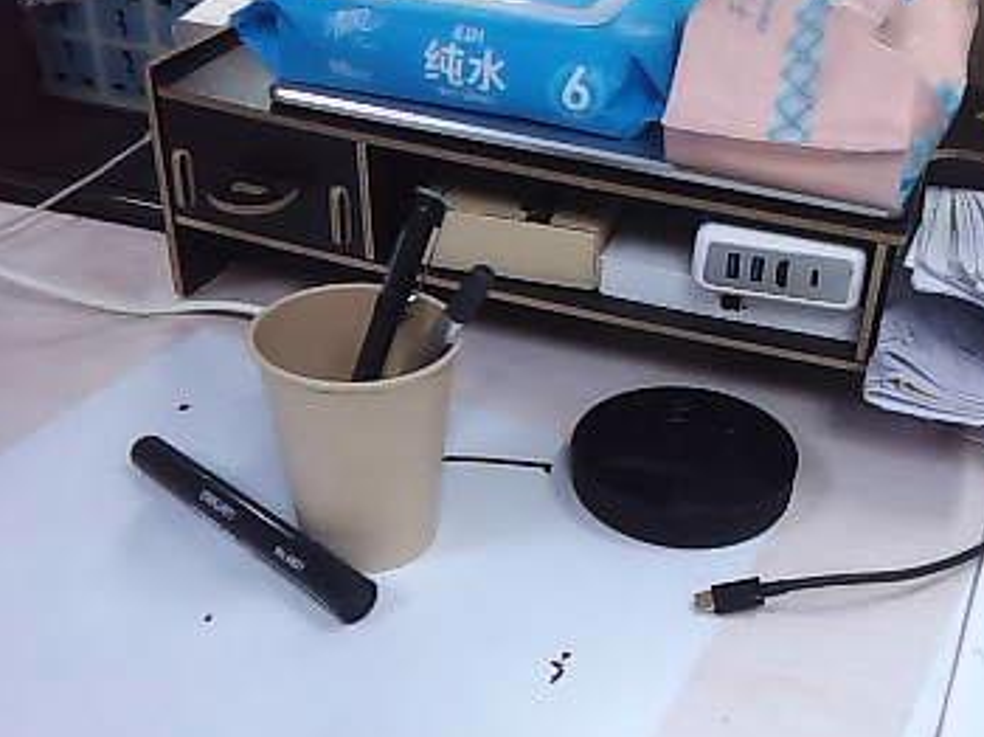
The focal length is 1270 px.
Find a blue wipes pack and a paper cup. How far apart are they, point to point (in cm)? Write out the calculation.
Blue wipes pack: at (406, 12), depth ≈ 56.5 cm
Paper cup: at (358, 440), depth ≈ 45.6 cm
Difference across the image ≈ 18.9 cm
Depth difference = 56.5 - 45.6 = 10.9 cm
Straight-line distance = √(difference across the image² + depth difference²) = √(18.9² + 10.9²) = 21.8 cm
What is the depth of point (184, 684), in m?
0.441
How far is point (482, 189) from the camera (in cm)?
61.4
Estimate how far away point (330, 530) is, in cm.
48.8
